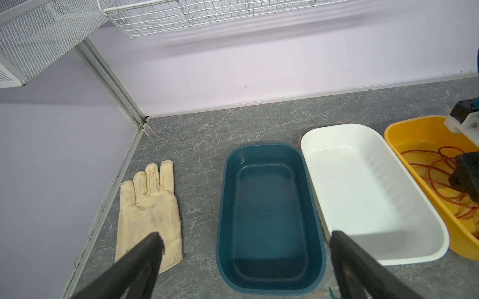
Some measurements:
Could you estimate how far the white tub at (373, 203) is from the fingertips of the gripper? I need it in centimetres. Return JSON.
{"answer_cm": 35.2}

can u tell if the glove at (148, 204) is left or right of gripper
Return JSON.
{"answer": "left"}

What is the forward (approach-axis) distance from the jaw tips to the glove at (148, 204)? I need it in centimetres. Return JSON.
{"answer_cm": 23.4}

